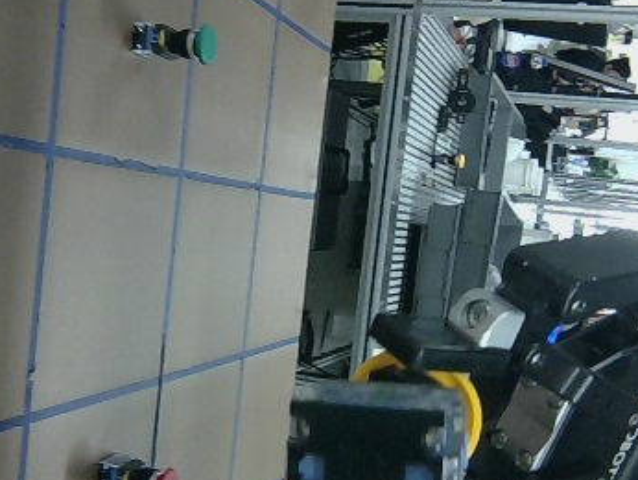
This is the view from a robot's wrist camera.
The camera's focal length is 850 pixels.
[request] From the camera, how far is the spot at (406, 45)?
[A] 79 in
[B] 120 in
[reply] A
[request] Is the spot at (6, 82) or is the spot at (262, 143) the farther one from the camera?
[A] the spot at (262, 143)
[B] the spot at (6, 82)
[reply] A
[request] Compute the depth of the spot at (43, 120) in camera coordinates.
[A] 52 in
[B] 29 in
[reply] B
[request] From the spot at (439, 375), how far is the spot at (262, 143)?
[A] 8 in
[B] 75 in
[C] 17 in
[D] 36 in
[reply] D
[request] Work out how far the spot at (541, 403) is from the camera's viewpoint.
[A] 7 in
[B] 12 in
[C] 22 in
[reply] B
